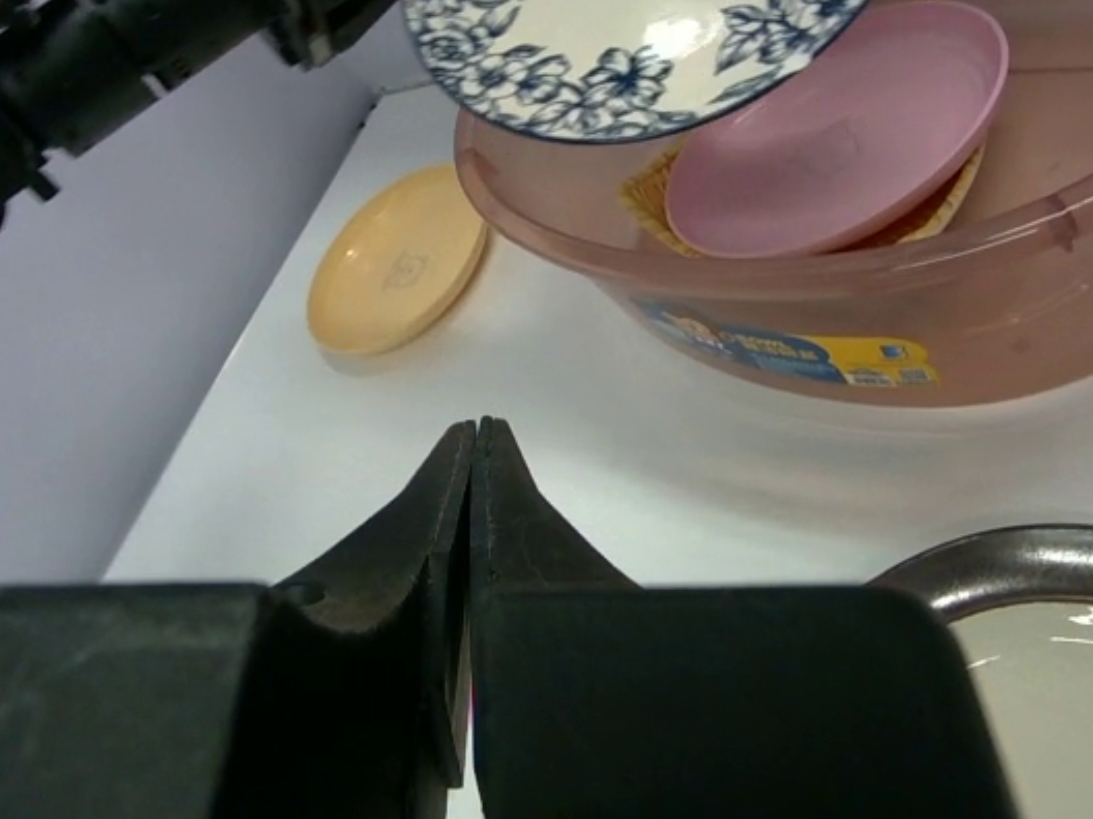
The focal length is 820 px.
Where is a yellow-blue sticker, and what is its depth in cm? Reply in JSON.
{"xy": [870, 362], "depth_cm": 34.7}
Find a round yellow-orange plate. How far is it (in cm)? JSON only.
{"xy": [406, 255], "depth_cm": 72.2}
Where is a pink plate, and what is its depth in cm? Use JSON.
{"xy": [839, 152], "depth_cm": 45.1}
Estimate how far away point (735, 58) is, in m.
0.29
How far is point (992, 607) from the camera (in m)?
0.32
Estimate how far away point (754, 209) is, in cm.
46.3
